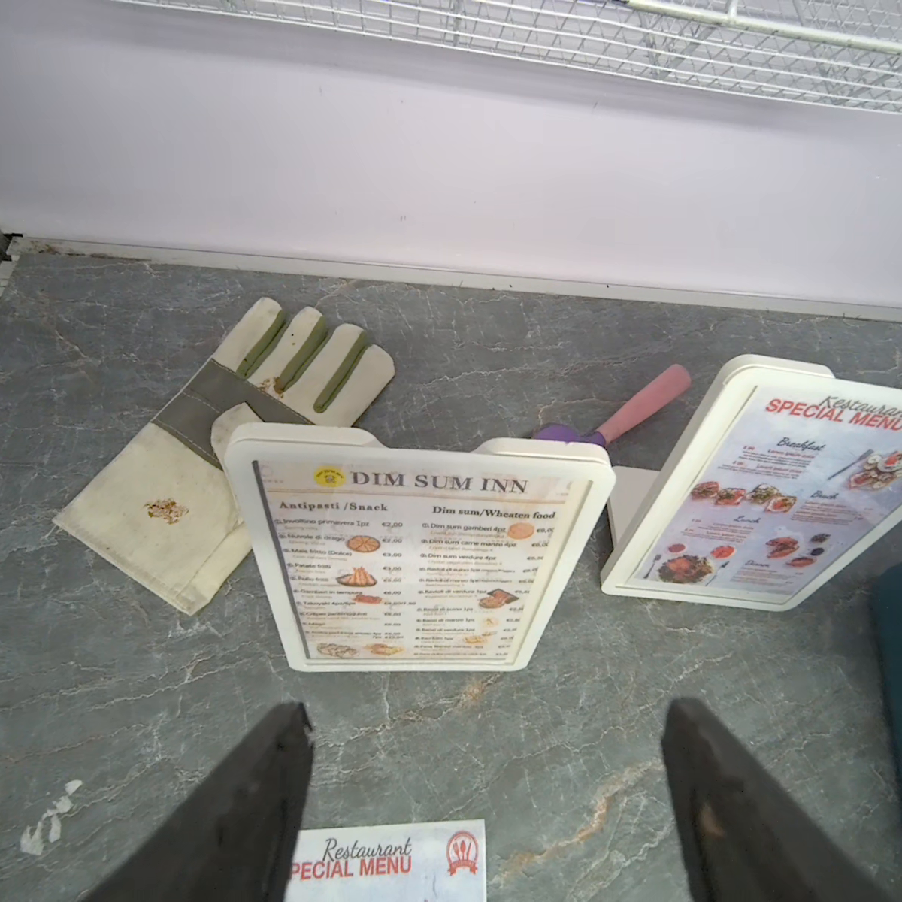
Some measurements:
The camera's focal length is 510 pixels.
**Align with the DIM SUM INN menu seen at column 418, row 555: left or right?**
To line up with the DIM SUM INN menu seen at column 418, row 555, the gripper must shift left.

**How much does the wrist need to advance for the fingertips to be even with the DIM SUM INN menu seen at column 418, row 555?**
The gripper's remaining advance to be level with the DIM SUM INN menu seen at column 418, row 555 is 5.9 in.

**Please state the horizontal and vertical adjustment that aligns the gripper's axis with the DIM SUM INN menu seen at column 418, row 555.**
Aligning the claw with the DIM SUM INN menu seen at column 418, row 555 in the end effector's frame takes 1.2 in left and 3.2 in down.

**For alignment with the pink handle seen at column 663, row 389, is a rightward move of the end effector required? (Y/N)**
Y

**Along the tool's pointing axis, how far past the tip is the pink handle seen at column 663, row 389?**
The approach-axis offset between the TCP and the pink handle seen at column 663, row 389 is 15.1 in.

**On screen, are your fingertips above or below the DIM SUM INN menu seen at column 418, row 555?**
The fingertips appear below the DIM SUM INN menu seen at column 418, row 555 in the 2D image.

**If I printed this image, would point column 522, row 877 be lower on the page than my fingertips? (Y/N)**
Y.

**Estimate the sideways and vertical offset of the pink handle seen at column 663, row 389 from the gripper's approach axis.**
The sideways and vertical offset from the gripper's axis to the pink handle seen at column 663, row 389 is 6.9 in right and 3.3 in down.

